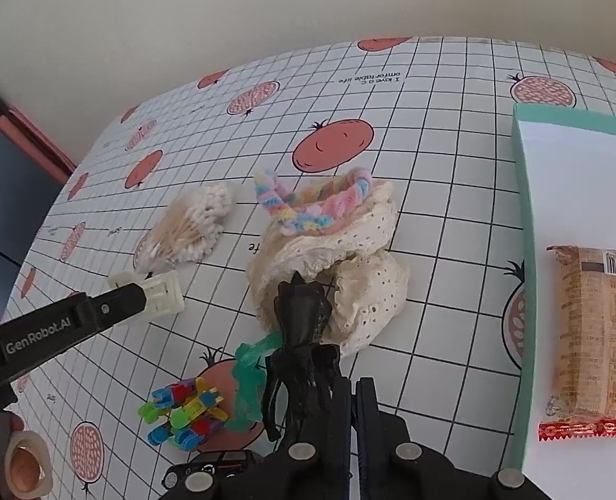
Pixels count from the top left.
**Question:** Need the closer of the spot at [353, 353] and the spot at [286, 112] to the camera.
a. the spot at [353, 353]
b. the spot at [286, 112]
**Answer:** a.

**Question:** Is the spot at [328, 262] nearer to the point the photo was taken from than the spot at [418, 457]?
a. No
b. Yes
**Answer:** a.

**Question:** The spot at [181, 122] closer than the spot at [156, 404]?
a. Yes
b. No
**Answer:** b.

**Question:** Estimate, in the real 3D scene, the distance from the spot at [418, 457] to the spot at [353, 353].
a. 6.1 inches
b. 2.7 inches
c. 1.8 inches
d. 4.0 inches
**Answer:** d.

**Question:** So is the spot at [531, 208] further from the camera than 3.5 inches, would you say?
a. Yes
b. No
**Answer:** a.

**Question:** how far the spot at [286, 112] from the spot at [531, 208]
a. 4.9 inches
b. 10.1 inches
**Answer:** b.

